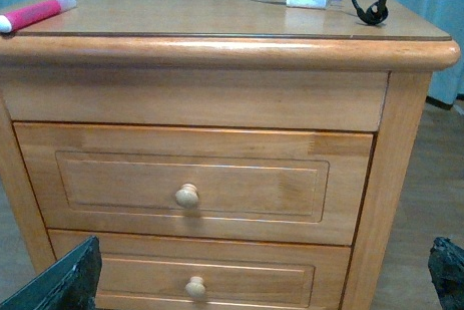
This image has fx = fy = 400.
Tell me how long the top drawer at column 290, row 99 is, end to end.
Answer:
Based on the photo, the length of the top drawer at column 290, row 99 is estimated at 375 millimeters.
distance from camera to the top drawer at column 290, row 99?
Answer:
The picture puts the top drawer at column 290, row 99 at a depth of 377 millimeters.
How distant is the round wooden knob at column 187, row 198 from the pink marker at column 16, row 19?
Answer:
The vector from the pink marker at column 16, row 19 to the round wooden knob at column 187, row 198 has a length of 240 millimeters.
